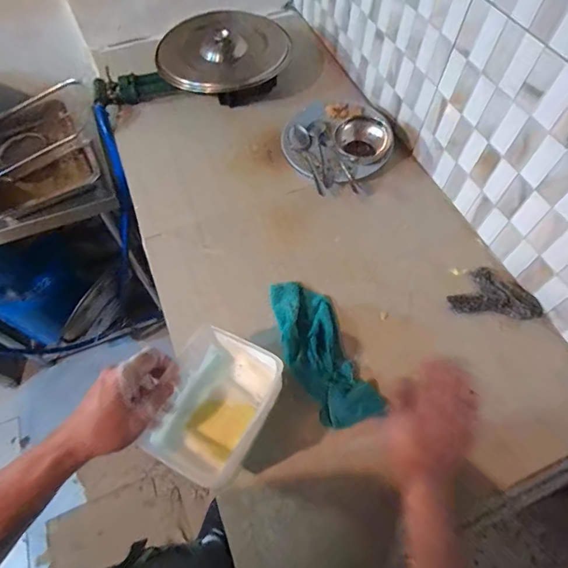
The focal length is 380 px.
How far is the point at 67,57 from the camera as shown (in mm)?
1134

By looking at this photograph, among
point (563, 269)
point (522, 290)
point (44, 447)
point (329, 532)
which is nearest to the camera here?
point (44, 447)

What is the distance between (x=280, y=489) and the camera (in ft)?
1.732

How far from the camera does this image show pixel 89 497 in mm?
1297

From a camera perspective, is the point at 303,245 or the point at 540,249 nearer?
the point at 540,249

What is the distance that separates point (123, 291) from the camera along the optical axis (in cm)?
123.7

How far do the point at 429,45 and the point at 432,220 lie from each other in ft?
1.017

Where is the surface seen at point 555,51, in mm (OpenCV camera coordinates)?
(351, -301, 495)

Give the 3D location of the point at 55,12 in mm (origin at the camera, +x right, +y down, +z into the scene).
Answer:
(-604, -718, 1013)

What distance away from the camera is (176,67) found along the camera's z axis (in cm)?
89.5

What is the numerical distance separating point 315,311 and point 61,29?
1.095m

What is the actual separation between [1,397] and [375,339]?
157.1cm

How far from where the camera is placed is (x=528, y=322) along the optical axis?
2.073ft

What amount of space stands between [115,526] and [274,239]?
118.3 centimetres

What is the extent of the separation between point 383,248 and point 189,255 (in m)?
0.361

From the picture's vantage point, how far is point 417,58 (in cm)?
72.2

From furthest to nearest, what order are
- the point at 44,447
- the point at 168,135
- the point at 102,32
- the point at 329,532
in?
the point at 102,32
the point at 168,135
the point at 329,532
the point at 44,447

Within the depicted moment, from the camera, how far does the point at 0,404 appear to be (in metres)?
1.503

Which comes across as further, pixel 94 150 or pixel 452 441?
pixel 94 150

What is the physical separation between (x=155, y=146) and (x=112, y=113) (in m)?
0.171

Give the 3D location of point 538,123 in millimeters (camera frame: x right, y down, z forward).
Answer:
(360, -227, 542)

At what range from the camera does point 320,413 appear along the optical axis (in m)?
0.566

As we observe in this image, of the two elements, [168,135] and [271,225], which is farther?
[168,135]
